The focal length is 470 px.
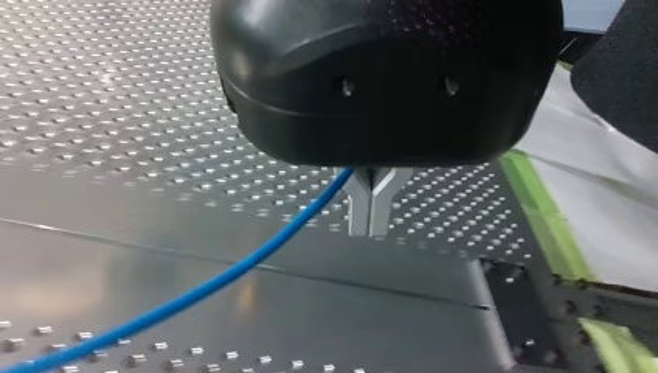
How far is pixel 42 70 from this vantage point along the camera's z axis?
1.349ft

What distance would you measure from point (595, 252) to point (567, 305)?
11.2 cm

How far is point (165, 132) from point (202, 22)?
0.774ft

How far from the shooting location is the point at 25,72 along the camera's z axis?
1.320 feet

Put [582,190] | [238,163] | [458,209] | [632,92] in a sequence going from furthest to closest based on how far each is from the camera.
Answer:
1. [632,92]
2. [582,190]
3. [458,209]
4. [238,163]

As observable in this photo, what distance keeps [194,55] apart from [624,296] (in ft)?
1.630

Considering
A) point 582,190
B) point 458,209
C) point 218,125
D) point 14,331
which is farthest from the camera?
point 582,190

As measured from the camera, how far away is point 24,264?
27.4cm

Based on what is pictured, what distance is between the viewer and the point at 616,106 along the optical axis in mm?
871

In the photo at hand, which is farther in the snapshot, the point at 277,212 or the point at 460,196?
the point at 460,196

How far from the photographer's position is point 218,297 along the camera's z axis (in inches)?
11.86

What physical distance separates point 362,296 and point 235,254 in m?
0.096

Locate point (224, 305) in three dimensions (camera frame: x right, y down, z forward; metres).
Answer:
(-0.070, 0.066, 0.298)

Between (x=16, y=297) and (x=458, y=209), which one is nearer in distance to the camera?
(x=16, y=297)

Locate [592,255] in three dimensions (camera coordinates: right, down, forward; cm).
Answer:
(26.1, 5.5, 48.0)

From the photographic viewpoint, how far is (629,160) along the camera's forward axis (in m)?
0.725

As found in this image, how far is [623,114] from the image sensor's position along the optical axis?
2.815 ft

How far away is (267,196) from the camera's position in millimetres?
385

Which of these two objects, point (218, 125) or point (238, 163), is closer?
point (238, 163)

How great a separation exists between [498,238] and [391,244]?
0.400 feet

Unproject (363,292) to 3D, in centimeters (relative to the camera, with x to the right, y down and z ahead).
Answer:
(2.2, 6.7, 34.3)

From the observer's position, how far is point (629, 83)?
2.806ft

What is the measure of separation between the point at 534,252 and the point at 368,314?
0.684ft
